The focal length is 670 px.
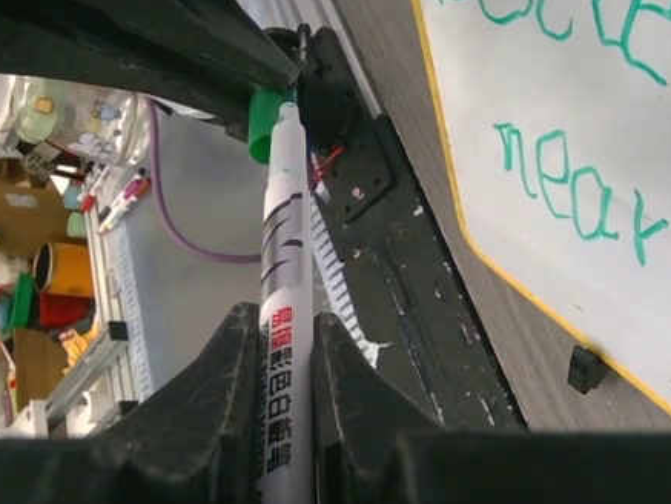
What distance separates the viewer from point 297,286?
126mm

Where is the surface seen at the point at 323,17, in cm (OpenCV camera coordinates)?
(-1.3, -23.5, 66.1)

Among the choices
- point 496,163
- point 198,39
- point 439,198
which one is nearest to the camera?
point 198,39

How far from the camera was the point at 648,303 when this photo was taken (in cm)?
32.3

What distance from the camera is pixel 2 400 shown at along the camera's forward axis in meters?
3.040

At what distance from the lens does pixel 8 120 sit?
866mm

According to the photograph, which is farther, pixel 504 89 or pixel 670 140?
pixel 504 89

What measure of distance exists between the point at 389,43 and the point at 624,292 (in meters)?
0.342

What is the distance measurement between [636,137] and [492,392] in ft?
0.823

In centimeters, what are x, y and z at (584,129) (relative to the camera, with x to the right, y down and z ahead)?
(10.7, -5.3, 29.1)

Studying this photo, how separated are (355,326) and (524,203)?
0.784 feet

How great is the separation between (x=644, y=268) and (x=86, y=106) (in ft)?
2.504

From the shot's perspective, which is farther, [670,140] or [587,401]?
[587,401]

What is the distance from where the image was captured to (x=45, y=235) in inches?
121.86

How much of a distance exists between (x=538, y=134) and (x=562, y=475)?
1.020 ft

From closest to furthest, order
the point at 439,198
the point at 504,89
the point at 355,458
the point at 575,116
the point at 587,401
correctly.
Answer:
the point at 355,458 → the point at 575,116 → the point at 504,89 → the point at 587,401 → the point at 439,198

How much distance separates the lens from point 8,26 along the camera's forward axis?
149 mm

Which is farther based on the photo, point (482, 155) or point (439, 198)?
point (439, 198)

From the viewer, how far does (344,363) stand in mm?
106

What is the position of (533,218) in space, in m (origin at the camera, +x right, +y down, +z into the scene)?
(0.110, -0.018, 0.375)

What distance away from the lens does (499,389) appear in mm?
468

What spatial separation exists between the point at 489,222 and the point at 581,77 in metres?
0.164

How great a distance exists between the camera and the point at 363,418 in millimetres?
84
